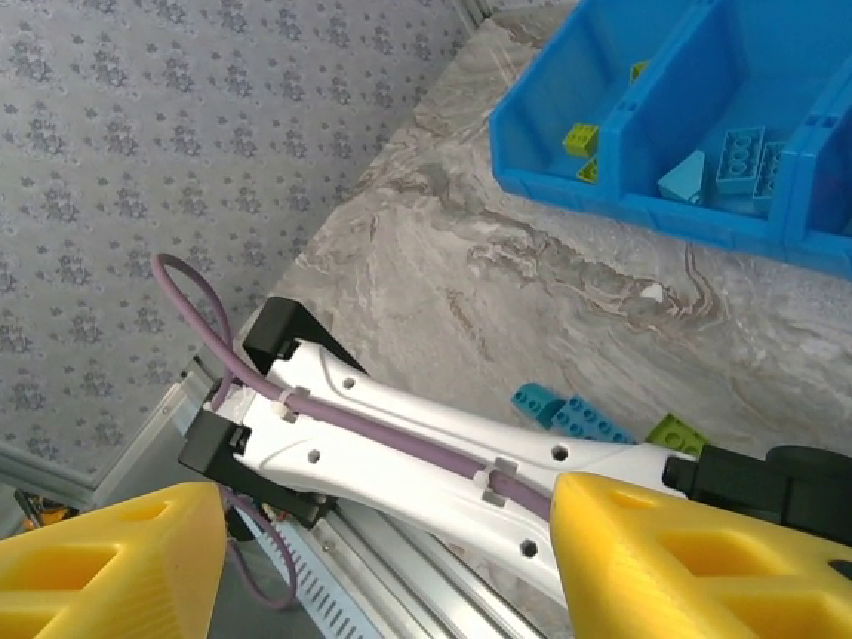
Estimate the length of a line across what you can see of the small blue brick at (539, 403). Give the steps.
True span ~ 3.6 cm
Edge pixels: (519, 390), (555, 414)
Span in the image = sqrt((555 - 519)**2 + (414 - 390)**2) = 43 px
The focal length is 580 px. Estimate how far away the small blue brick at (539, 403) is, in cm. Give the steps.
Depth = focal length * true span / span in the image = 580 * 3.6 / 43 = 48.6 cm
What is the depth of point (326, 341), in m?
0.302
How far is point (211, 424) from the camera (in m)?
0.259
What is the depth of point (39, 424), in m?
0.795
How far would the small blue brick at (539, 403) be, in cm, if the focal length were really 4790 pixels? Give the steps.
Depth = focal length * true span / span in the image = 4790 * 3.6 / 43 = 401.0 cm
